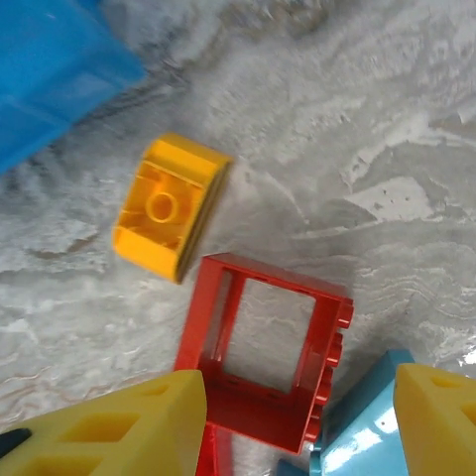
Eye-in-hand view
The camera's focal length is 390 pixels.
Q: Check the length of the loose orange-yellow block @ <165, 202>. Report lengths in mm. Format: JSON
A: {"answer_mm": 59}
Q: For a 20 millimeters opening, is the loose orange-yellow block @ <165, 202> narrow enough? Format: JSON
A: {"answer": false}
Q: Tell me the distance between the red open square frame brick @ <324, 348> and the light blue block @ <363, 421>. Report lengths in mm. Format: JSON
A: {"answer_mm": 30}
